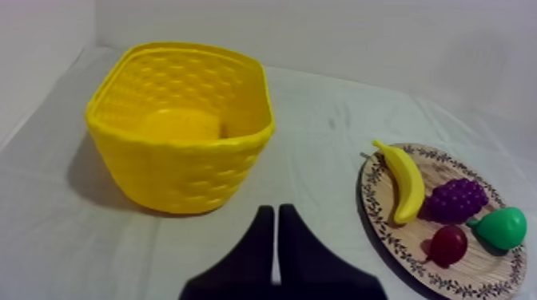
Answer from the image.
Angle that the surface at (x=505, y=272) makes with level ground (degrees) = 8
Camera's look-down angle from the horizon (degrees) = 39
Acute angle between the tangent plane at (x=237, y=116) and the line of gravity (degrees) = 17
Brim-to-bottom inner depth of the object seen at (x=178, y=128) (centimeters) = 11
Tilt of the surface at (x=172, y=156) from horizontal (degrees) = 86
